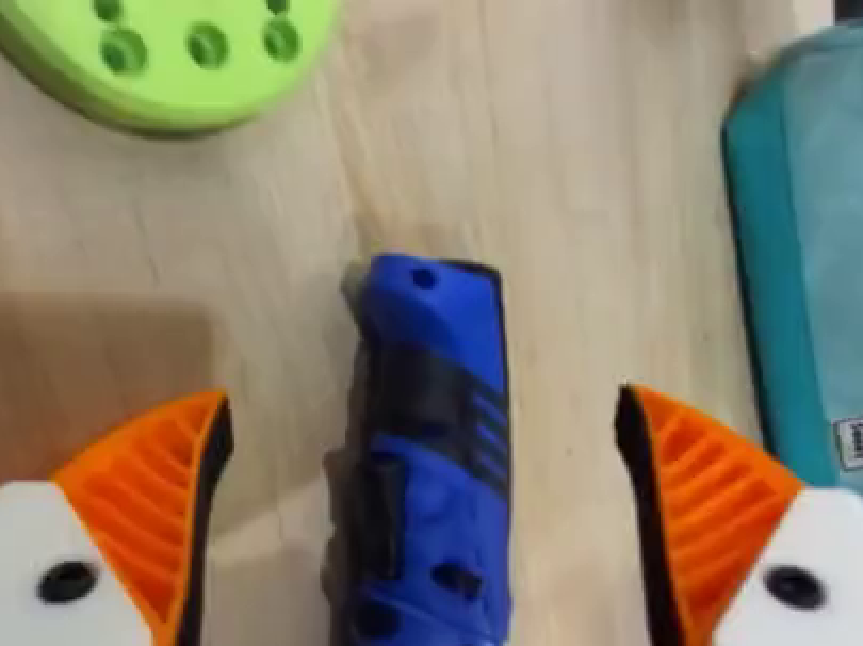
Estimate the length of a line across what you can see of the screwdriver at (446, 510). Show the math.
True size: about 4.5 cm
Edge pixels: (350, 504), (508, 514)
Size in pixels = sqrt((508 - 350)^2 + (514 - 504)^2) = 158 px
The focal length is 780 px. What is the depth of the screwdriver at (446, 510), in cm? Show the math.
Depth = focal length * true size / size in pixels = 780 * 4.5 / 158 = 22.2 cm
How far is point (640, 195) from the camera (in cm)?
31.0
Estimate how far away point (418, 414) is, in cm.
21.1
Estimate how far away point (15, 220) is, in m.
0.17
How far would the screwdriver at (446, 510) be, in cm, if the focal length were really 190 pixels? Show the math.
Depth = focal length * true size / size in pixels = 190 * 4.5 / 158 = 5.4 cm
